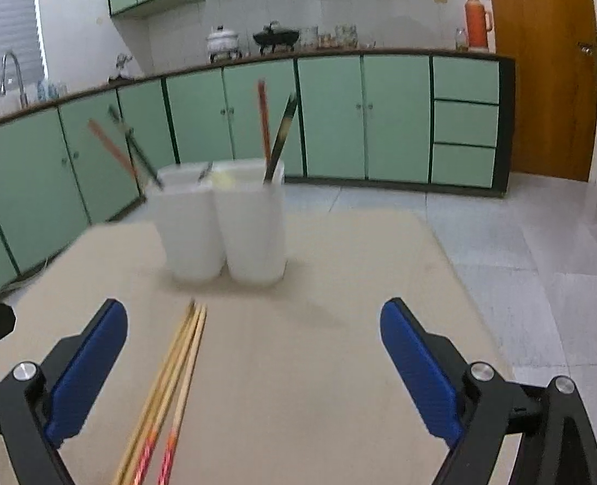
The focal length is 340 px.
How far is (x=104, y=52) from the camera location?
189.5 centimetres

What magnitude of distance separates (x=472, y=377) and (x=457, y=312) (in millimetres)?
273

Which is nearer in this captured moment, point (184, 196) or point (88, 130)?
point (184, 196)

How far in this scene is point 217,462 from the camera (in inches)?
7.71

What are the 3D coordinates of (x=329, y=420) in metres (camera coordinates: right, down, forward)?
(0.027, 0.134, 0.227)

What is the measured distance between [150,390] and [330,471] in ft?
0.52

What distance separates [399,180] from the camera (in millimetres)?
1809

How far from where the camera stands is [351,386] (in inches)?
9.94

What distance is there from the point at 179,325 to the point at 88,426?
0.14m

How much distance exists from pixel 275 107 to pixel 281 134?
1.69m

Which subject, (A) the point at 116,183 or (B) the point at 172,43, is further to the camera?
(B) the point at 172,43

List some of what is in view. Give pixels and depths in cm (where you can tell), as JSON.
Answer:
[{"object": "beige table", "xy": [336, 347], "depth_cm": 29.1}, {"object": "white two-compartment utensil holder", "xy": [223, 224], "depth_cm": 34.8}, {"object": "grey tiled floor", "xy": [553, 238]}]

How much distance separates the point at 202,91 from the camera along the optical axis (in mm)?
1884

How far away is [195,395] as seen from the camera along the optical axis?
9.79 inches

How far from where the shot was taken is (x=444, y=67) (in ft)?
4.61

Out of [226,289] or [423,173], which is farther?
[423,173]

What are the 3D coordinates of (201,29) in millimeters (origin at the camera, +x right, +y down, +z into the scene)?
(-719, -1660, 2149)

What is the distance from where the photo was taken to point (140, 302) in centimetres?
35.2
